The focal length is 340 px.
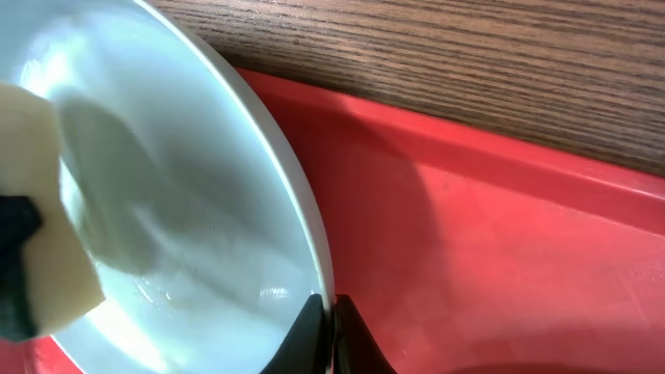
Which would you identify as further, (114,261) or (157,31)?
(114,261)

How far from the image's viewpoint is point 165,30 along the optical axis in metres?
0.094

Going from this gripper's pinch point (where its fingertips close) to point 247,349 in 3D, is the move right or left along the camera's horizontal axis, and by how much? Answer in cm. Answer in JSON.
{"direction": "left", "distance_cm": 2.9}

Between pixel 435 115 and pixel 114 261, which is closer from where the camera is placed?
pixel 435 115

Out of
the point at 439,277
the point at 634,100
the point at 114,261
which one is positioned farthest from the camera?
the point at 114,261

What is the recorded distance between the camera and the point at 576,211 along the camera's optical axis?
97mm

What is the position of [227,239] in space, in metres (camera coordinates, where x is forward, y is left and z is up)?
(0.115, 0.035, -0.018)

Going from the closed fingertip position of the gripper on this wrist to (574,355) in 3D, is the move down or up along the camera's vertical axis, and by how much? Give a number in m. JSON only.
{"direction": "down", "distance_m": 0.020}

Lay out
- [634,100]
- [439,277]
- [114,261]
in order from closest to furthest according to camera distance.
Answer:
1. [634,100]
2. [439,277]
3. [114,261]

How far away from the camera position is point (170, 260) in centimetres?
12.9

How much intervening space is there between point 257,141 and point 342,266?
5.9cm

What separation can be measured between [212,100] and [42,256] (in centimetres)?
8.7

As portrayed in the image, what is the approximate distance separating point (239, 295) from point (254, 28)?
0.312 ft

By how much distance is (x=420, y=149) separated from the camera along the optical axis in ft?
0.342

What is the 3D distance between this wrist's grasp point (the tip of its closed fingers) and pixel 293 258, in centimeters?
1.9

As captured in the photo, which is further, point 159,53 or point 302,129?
point 302,129

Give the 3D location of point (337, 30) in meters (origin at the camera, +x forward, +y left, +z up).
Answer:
(0.110, -0.003, 0.051)

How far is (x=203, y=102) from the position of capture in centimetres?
9.9

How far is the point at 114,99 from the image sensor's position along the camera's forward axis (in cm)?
11.5

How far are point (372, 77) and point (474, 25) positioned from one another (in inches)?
1.29

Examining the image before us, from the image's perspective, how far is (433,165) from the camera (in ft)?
0.352

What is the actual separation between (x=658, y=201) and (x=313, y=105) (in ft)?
0.303

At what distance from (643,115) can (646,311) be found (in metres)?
0.056

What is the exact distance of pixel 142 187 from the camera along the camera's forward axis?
0.124m

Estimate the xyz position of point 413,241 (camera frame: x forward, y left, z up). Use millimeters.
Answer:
(116, -29, -19)

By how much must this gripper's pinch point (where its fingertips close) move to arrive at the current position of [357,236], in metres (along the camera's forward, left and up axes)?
(0.027, -0.010, 0.017)

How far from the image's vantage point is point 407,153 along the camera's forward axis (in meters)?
0.109
